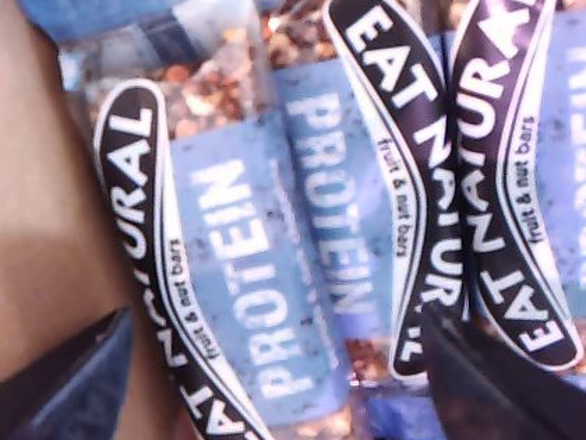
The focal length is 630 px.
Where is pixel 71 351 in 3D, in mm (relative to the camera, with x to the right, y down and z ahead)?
(-38, 23, 108)

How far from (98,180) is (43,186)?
2.1cm

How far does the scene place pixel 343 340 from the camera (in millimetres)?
153

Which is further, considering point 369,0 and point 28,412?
point 369,0

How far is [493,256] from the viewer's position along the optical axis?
0.143 m

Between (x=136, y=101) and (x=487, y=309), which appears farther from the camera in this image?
(x=487, y=309)

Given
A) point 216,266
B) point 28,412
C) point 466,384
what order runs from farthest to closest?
point 216,266 → point 466,384 → point 28,412

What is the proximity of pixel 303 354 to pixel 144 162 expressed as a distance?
5.2 cm

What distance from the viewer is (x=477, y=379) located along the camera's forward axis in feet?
0.348

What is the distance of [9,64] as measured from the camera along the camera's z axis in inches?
4.58

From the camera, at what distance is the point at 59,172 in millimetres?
129

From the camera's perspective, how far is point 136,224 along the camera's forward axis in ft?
0.434

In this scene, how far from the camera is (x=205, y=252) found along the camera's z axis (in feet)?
0.429

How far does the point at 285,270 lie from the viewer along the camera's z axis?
0.131 meters

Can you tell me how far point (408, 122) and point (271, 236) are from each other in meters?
0.037

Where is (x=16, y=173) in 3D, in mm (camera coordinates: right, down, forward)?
(-52, -9, 115)

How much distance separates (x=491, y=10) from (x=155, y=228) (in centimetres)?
8.0

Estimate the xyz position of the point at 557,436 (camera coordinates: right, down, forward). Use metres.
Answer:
(0.034, 0.028, 0.085)

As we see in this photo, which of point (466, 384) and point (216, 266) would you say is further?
point (216, 266)

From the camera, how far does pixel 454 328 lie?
119mm

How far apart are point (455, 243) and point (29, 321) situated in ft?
0.294

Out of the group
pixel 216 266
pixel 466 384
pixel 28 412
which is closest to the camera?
pixel 28 412
